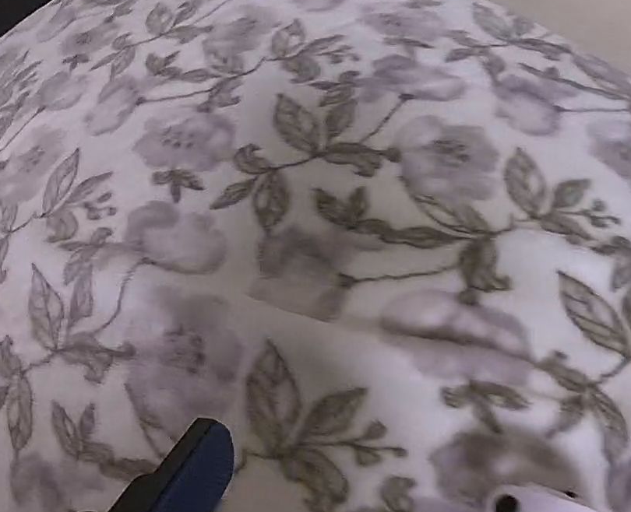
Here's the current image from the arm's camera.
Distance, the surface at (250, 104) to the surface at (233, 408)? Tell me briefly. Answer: 198 millimetres or so.
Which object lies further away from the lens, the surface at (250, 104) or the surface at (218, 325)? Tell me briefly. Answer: The surface at (250, 104), I'd say.
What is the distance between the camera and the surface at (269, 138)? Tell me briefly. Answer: Looks like 293 millimetres.
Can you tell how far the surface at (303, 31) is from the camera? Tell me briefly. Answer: About 353 millimetres.
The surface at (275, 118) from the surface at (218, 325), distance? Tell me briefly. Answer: Around 143 millimetres, point to point.
